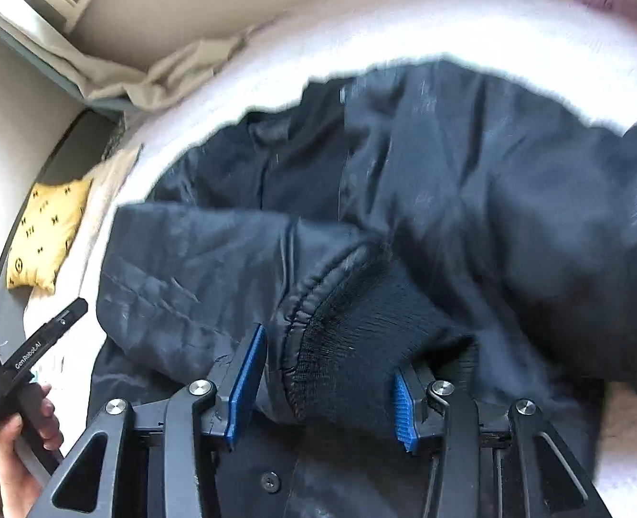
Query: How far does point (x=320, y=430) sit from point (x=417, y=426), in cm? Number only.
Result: 9.8
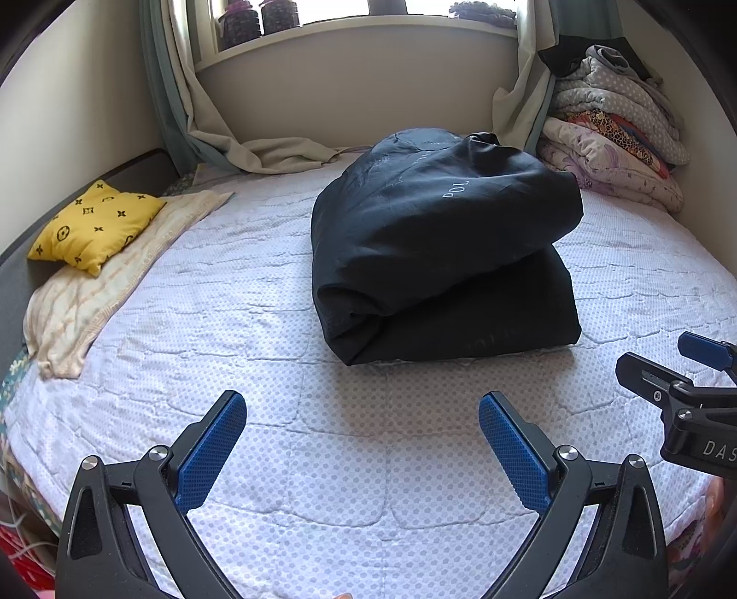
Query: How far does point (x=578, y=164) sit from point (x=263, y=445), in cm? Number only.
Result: 93.8
